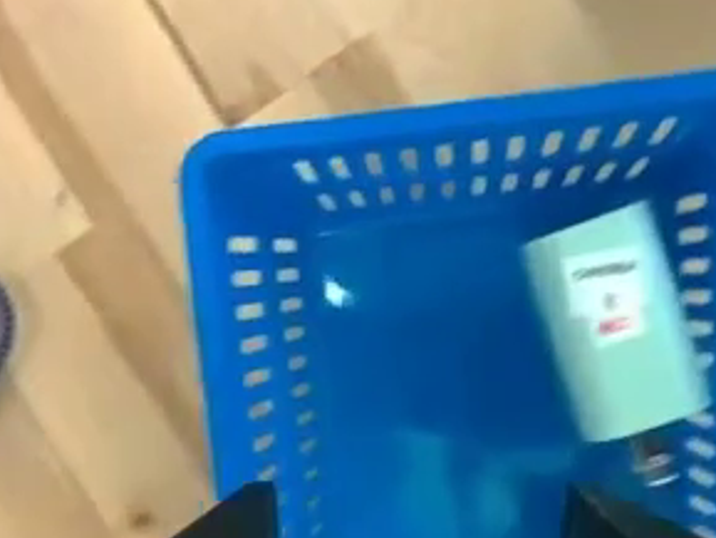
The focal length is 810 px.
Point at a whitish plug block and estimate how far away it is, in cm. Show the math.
Location: (615, 318)
Opposite edges: (582, 222), (650, 429)
Size in the image = √((650 − 582)² + (429 − 222)²) = 218 px
Real size ≈ 4.3 cm
Depth = focal length × real size ÷ size in the image = 810 × 4.3 ÷ 218 = 16.0 cm
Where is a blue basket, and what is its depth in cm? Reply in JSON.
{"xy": [263, 241], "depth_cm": 17.6}
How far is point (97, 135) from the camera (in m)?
0.210
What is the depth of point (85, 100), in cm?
20.9
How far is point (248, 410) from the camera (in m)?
0.166
